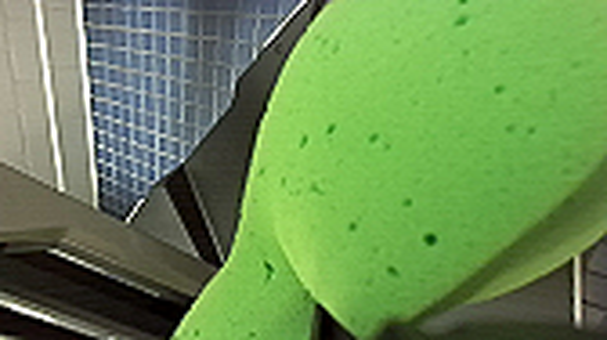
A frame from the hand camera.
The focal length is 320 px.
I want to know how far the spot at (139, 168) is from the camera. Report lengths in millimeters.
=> Somewhere near 945 mm.
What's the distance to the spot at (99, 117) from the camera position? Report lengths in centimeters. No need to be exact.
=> 99 cm, roughly.
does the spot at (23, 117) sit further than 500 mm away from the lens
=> Yes.
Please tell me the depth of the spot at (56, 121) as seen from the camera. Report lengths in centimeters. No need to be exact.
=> The camera is 94 cm from the spot at (56, 121).
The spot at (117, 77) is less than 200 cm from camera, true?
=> Yes.
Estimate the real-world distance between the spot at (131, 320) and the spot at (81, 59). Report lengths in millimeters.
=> About 989 mm, straight-line.
